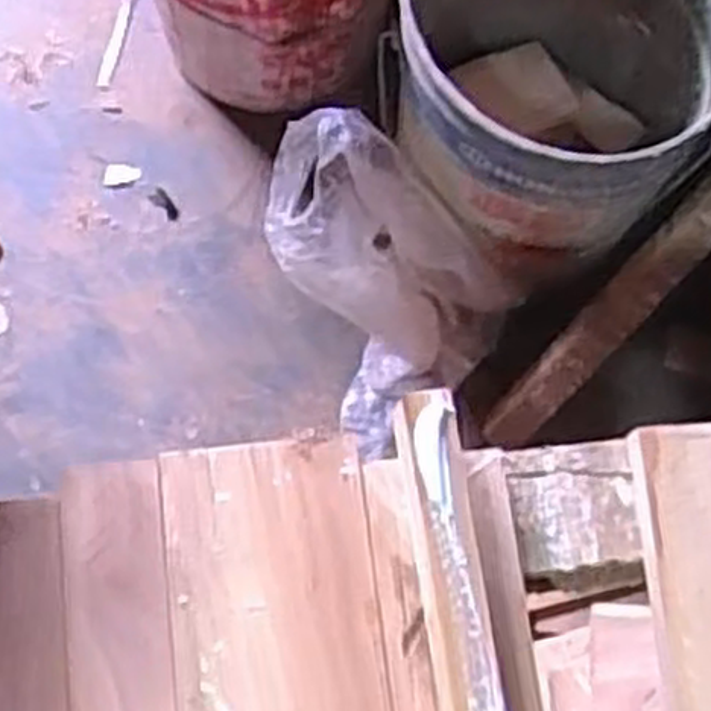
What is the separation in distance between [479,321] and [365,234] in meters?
0.160

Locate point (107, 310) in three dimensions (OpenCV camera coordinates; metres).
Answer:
(-0.275, -0.050, 1.285)

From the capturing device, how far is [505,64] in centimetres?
128.6

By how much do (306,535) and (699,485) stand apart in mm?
180

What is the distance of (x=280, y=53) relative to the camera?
1.226 m

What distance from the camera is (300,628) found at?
504 millimetres

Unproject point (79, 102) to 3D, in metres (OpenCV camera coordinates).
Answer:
(-0.324, -0.297, 1.360)

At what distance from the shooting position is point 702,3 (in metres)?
1.035

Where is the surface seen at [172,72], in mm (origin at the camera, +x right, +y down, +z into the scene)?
(-224, -347, 1419)

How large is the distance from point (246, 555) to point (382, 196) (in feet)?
2.106

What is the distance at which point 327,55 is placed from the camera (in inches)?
49.52

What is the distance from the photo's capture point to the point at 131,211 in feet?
4.339

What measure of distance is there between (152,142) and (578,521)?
3.035ft

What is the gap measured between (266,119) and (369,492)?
929mm

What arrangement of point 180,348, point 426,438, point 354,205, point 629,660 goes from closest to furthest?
point 426,438 → point 629,660 → point 354,205 → point 180,348

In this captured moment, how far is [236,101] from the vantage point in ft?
4.373

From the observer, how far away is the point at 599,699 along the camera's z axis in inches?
39.69

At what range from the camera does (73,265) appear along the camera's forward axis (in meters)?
1.296

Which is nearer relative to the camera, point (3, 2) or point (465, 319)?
point (465, 319)

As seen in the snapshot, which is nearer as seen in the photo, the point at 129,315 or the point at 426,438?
the point at 426,438

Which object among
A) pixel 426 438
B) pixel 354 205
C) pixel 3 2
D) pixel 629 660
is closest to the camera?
pixel 426 438

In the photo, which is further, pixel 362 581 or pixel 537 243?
pixel 537 243

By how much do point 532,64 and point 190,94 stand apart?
40.1cm
